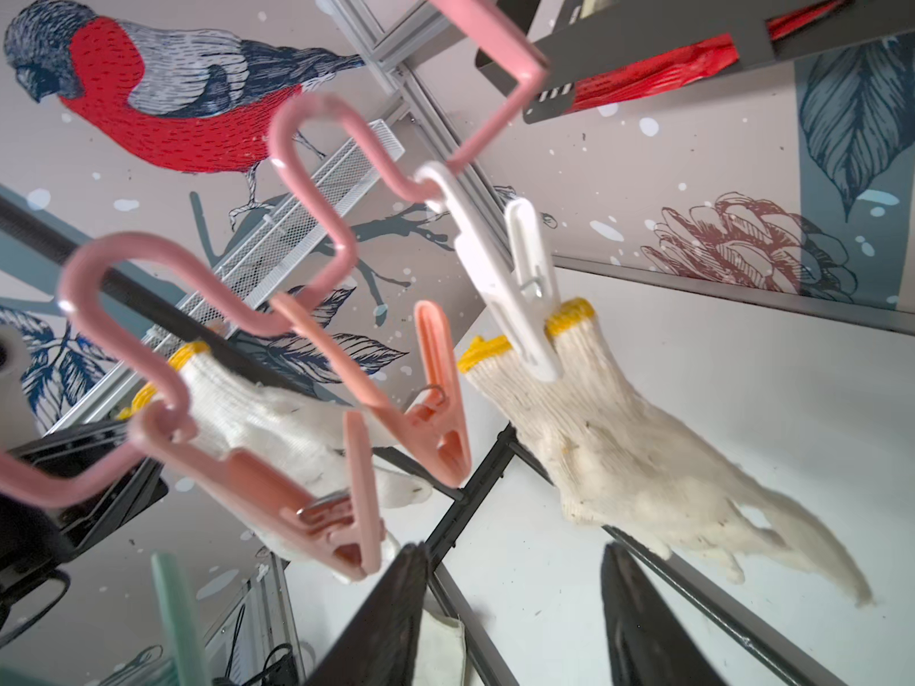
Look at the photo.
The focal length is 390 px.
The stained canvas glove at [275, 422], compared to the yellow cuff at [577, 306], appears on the left side in the image.
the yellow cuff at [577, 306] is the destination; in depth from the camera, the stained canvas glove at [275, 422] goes closer
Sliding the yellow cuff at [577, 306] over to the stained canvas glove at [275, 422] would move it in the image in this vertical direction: down.
